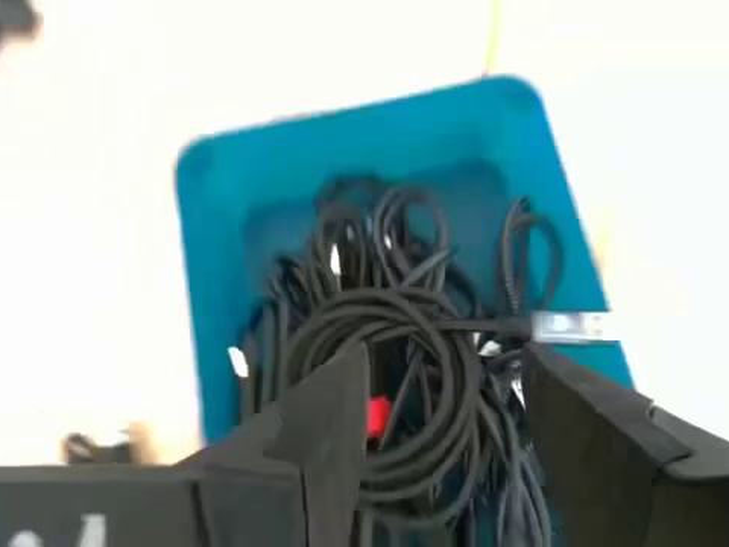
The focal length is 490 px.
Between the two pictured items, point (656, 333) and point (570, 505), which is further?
point (656, 333)

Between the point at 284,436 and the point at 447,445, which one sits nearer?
the point at 284,436

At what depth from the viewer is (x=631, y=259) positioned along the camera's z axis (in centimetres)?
27.2

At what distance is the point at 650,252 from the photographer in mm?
272

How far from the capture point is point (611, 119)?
11.65 inches

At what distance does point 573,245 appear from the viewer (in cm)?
22.8

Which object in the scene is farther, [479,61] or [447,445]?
[479,61]

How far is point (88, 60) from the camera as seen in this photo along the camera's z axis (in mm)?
347

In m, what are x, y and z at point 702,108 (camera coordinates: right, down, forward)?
(0.213, -0.104, 0.291)

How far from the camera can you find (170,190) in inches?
12.37

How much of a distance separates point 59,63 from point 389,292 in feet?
0.957

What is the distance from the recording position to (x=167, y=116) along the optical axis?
0.329 metres

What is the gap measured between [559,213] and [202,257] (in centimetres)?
17.6

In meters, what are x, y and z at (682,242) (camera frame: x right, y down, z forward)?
(0.186, -0.018, 0.271)

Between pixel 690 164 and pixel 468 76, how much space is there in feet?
0.485

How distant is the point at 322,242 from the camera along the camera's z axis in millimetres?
252
